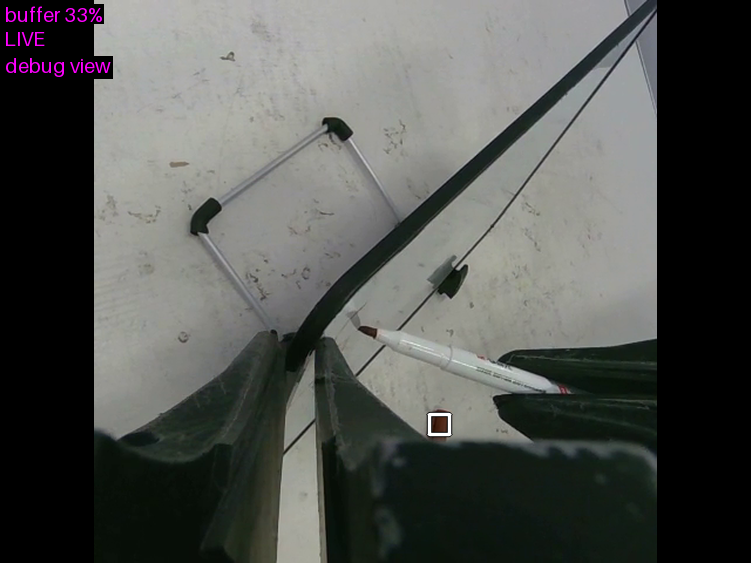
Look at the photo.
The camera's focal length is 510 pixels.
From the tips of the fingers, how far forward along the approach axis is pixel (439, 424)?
9.1 centimetres.

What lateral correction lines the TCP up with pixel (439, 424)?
Right 10.3 centimetres.

